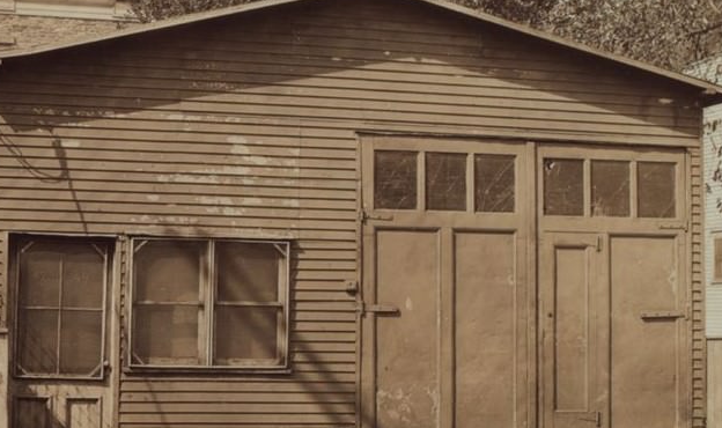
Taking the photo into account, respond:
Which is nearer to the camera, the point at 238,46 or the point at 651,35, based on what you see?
the point at 238,46

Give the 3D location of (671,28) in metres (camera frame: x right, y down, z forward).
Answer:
(5.84, -3.50, 24.84)

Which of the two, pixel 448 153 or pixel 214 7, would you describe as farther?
pixel 214 7

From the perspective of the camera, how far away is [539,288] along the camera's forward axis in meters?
15.4

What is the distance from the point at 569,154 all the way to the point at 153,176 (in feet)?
16.8

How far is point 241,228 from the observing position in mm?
14252

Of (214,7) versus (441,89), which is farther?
(214,7)

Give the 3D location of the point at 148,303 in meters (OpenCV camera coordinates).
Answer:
(-2.33, 0.99, 13.87)

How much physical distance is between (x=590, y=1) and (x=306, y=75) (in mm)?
28941

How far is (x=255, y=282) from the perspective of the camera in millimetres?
14262

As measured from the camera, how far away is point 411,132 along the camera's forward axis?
1508cm

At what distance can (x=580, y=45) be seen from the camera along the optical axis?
15515 mm

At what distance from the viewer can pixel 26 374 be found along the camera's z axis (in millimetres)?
13367

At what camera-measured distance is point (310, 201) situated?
1457cm

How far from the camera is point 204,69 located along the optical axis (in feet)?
47.1

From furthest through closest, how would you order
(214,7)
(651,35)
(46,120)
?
1. (214,7)
2. (651,35)
3. (46,120)

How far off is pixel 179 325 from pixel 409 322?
2684 mm

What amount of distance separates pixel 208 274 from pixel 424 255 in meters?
2.59

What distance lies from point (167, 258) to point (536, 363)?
4568mm

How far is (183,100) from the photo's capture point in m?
14.2

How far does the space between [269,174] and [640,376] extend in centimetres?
517

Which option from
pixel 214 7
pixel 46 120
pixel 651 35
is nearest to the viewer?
pixel 46 120

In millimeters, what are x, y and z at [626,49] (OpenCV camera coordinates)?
(5521, -3439, 27402)
